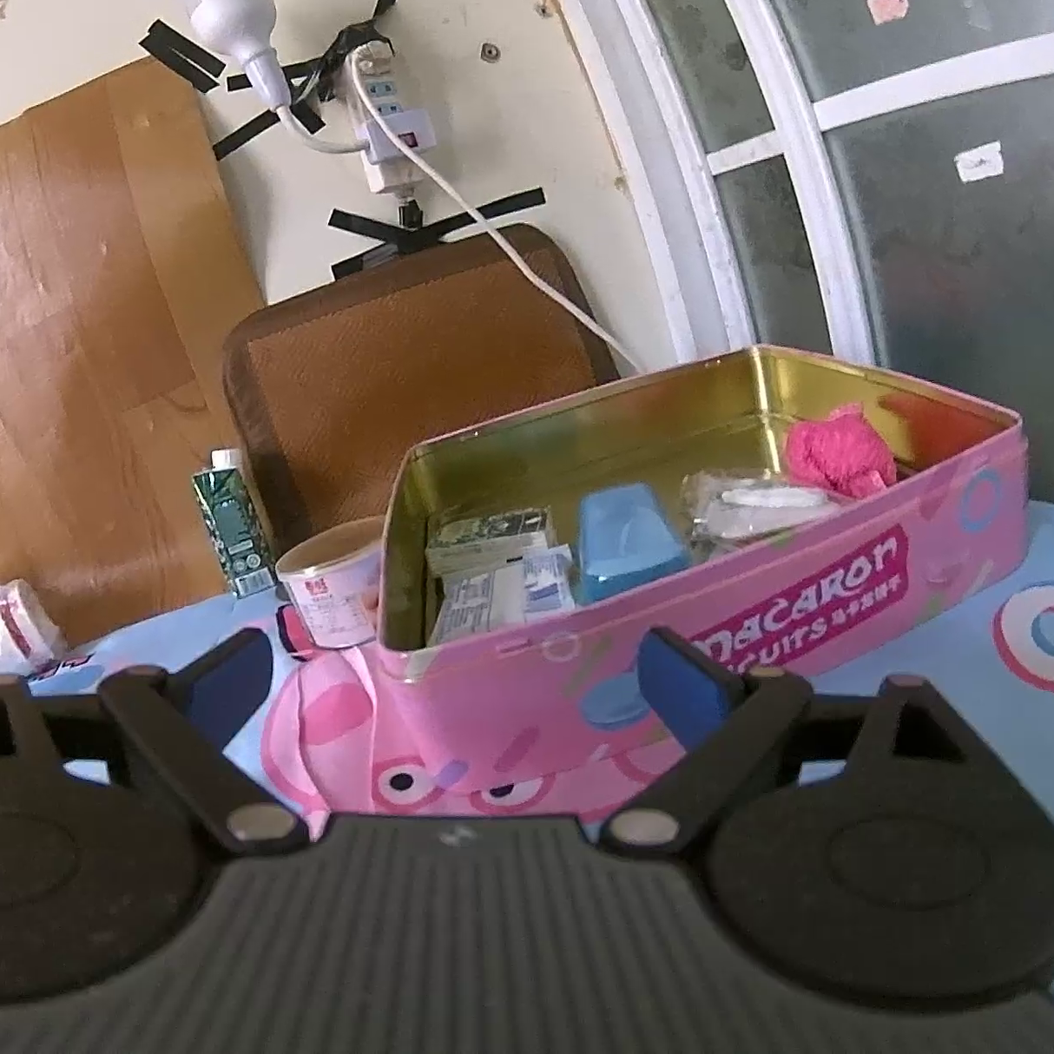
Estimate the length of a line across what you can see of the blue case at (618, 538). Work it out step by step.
Physical size ≈ 4.7 cm
Opposite edges: (577, 554), (666, 520)
Size in the image = √((666 - 577)² + (554 - 520)²) = 95 px
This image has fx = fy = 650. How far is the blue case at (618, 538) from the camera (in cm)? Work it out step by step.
Depth = focal length × physical size / size in the image = 650 × 4.7 / 95 = 32.2 cm
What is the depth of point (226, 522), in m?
0.556
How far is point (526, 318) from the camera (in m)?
0.623
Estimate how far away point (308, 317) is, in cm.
58.7
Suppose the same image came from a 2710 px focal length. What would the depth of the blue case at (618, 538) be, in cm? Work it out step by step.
Depth = focal length × physical size / size in the image = 2710 × 4.7 / 95 = 134.1 cm
